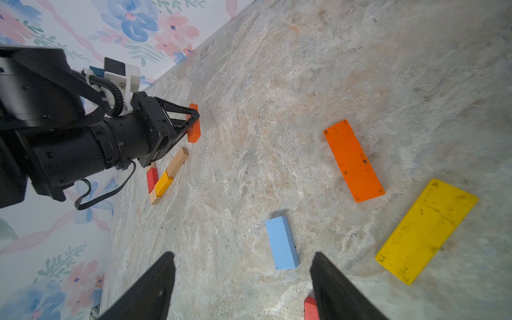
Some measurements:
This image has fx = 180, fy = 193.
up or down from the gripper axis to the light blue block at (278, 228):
down
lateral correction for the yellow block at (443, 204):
right: 0.177 m
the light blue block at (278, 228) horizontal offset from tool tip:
right: 0.045 m
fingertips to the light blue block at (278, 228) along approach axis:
0.119 m
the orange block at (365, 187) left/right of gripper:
right
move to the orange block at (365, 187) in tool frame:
right: 0.132 m, down: 0.026 m, forward: 0.102 m
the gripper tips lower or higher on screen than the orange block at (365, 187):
lower
